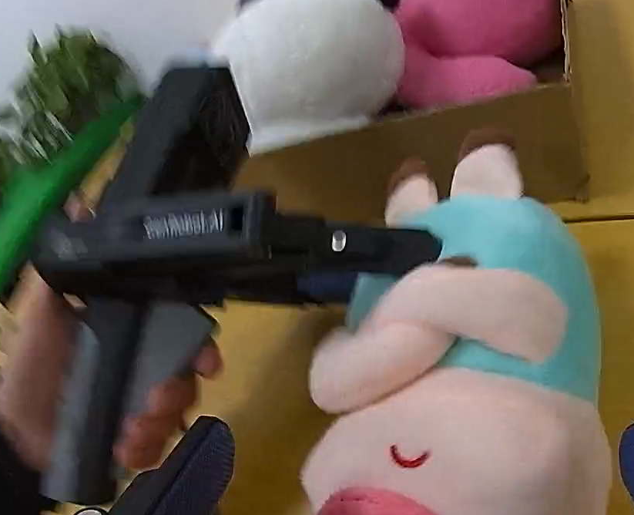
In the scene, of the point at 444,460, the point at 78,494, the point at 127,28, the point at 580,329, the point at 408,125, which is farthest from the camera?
the point at 127,28

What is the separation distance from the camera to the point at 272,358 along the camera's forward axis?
0.995 feet

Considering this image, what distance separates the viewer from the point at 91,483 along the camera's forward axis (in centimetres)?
17.1

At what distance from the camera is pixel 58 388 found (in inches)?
7.13

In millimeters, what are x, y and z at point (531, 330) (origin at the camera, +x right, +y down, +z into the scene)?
(64, 22, 132)

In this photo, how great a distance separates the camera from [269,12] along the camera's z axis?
0.305 m

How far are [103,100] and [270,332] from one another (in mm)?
1292

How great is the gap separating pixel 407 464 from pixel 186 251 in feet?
0.320

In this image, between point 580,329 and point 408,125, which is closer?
point 580,329

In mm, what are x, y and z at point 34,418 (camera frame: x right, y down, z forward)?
(-129, 66, 174)

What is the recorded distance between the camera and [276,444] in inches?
10.24

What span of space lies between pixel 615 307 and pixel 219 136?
0.702 ft

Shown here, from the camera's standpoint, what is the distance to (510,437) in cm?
10.7

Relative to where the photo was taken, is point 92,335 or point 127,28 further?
point 127,28

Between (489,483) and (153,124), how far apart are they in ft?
0.601

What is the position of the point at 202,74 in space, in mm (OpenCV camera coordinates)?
(-53, -79, 195)

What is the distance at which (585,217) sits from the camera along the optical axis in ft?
0.819

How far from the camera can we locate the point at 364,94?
313mm

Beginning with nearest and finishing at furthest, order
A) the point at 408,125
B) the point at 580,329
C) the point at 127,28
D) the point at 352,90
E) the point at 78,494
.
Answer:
the point at 580,329 < the point at 78,494 < the point at 408,125 < the point at 352,90 < the point at 127,28

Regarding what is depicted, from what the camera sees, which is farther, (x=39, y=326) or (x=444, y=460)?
(x=39, y=326)

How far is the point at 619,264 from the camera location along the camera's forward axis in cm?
21.8

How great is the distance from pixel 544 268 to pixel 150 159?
15.8cm

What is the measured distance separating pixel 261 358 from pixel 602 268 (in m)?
0.217
